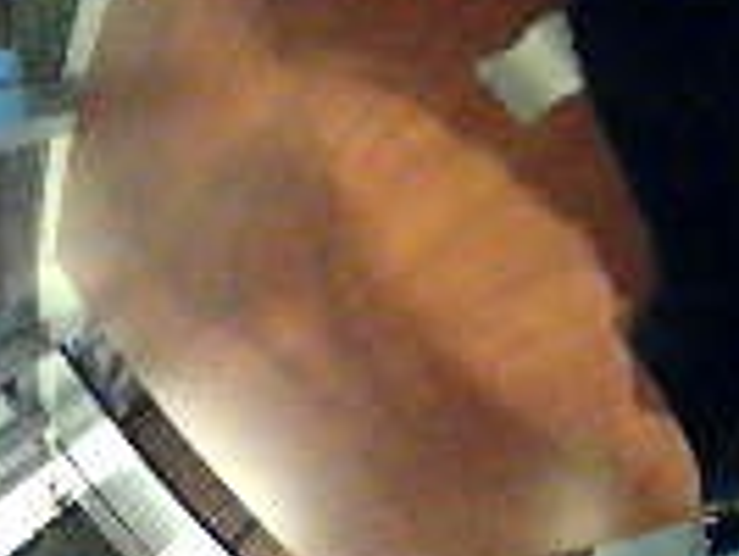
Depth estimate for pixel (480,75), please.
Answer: 18.0 centimeters.
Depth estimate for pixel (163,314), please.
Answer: 40.8 centimeters.
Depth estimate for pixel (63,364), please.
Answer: 71.6 centimeters.
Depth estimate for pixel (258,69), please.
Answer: 24.6 centimeters.
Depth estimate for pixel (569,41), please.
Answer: 16.5 centimeters.
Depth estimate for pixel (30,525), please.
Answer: 268.1 centimeters.
